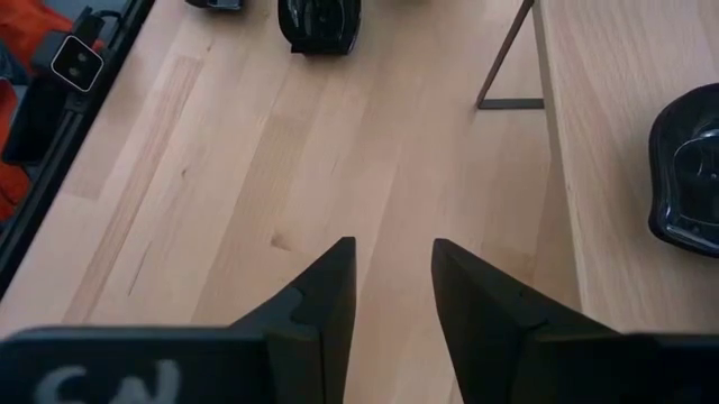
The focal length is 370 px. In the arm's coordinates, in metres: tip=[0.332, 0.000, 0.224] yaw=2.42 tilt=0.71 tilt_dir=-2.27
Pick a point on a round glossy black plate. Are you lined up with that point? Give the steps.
Round glossy black plate: at (686, 174)
Spot straight below the gripper: (375, 311)
Gap right in the picture ≈ 0.133 m
Gap up in the picture ≈ 0.047 m
Picture right, in the arm's axes = (cos(yaw), sin(yaw)) = (cos(2.42), sin(2.42)) = (-0.751, 0.661)
Picture up, in the arm's axes = (-sin(yaw), cos(yaw)) = (-0.661, -0.751)
Move = gap right × picture right + gap up × picture up = 0.133 × (-0.751, 0.661) + 0.047 × (-0.661, -0.751) = (-0.131, 0.053) m
Goal = tip + move = (0.332, 0.000) + (-0.131, 0.053) = (0.201, 0.053) m
Distance to move = √((-0.131)² + 0.053²) = 0.141 m
Lined up (within 0.02 m)? 0.141 ≥ 0.02, so no
